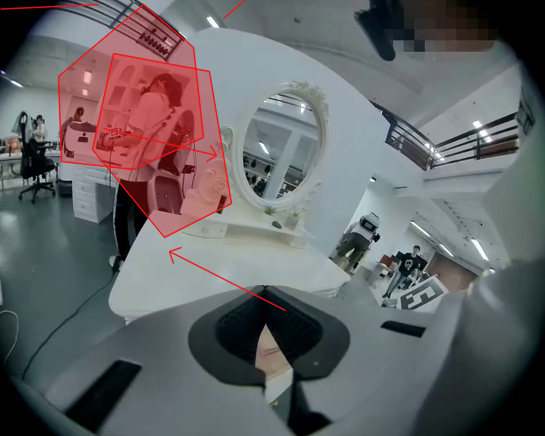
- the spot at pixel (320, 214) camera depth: 96.7 cm
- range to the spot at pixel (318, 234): 101.3 cm
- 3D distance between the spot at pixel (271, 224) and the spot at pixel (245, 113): 50.6 cm
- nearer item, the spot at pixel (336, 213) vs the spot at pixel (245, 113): The spot at pixel (245, 113)
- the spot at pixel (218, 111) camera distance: 109.5 cm
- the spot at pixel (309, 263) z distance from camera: 64.5 cm
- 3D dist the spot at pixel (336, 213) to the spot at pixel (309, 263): 54.7 cm
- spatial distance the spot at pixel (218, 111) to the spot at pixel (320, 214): 140.8 cm
